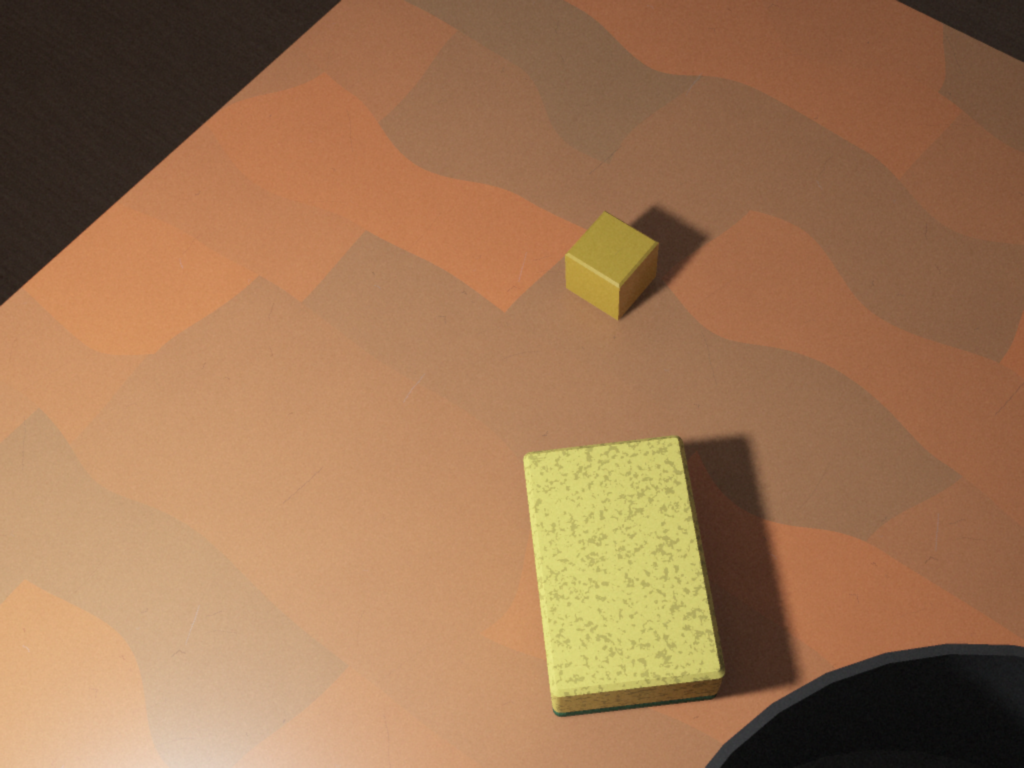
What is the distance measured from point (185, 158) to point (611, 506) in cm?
27.4

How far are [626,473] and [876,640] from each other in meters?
0.111

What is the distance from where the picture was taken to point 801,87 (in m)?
0.580

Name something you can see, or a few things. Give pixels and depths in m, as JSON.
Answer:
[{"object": "cube", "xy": [611, 265], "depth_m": 0.506}]

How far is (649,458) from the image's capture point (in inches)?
18.07

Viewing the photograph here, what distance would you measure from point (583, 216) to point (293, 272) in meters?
0.131

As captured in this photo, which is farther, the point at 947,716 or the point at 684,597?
the point at 684,597

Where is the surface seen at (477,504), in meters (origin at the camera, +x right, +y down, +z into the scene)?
(-0.014, 0.048, 0.490)

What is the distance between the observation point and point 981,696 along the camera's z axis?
37.0 cm

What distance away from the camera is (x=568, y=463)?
460mm

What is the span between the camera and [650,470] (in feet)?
1.498

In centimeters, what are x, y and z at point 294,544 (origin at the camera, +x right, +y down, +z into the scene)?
(-8.5, 6.3, 48.6)

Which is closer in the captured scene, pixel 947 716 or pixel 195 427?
pixel 947 716

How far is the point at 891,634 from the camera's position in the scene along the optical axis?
17.98 inches

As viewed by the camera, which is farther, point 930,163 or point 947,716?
point 930,163

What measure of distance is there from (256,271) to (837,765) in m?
0.313

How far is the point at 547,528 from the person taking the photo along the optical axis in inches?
17.65

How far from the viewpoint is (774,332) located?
519mm
